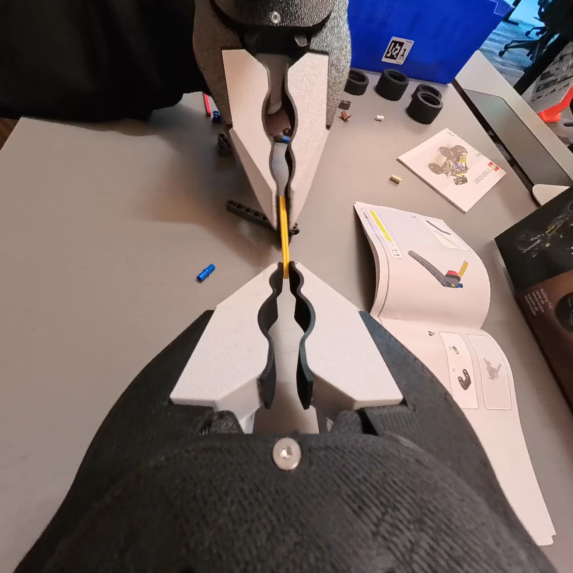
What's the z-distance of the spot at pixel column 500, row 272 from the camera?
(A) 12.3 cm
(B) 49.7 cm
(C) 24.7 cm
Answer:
C
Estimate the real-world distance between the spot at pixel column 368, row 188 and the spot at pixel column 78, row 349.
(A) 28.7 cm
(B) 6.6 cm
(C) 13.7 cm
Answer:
A
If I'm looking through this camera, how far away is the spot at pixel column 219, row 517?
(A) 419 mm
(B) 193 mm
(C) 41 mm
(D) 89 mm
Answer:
C
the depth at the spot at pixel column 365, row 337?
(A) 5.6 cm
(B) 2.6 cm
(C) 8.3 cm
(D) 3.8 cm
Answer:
C
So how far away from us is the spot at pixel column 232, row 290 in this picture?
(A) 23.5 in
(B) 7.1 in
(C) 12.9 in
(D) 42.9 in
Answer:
B
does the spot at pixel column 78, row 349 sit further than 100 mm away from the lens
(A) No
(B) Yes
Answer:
B
